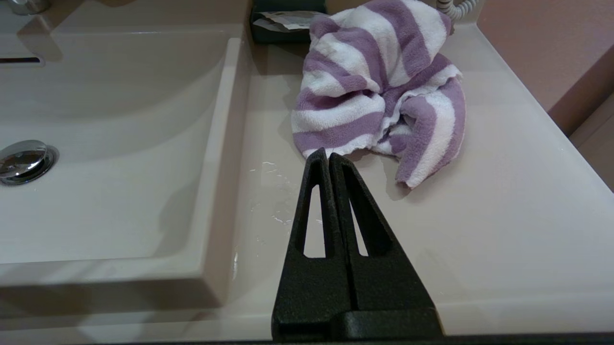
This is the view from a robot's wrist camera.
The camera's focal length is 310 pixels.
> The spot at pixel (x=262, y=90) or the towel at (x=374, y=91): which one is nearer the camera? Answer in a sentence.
Of the spot at pixel (x=262, y=90) and the towel at (x=374, y=91), the camera is closer to the towel at (x=374, y=91).
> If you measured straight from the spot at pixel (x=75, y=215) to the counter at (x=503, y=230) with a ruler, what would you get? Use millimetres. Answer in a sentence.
The distance of the spot at pixel (x=75, y=215) from the counter at (x=503, y=230) is about 431 millimetres.
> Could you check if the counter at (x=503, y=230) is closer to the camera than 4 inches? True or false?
false
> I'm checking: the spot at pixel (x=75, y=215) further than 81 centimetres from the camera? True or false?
false
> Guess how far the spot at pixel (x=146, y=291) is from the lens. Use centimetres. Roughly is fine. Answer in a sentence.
In this image, the depth of the spot at pixel (x=146, y=291) is roughly 21 centimetres.
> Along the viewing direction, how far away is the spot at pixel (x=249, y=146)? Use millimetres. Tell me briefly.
The spot at pixel (x=249, y=146) sits 330 millimetres from the camera.
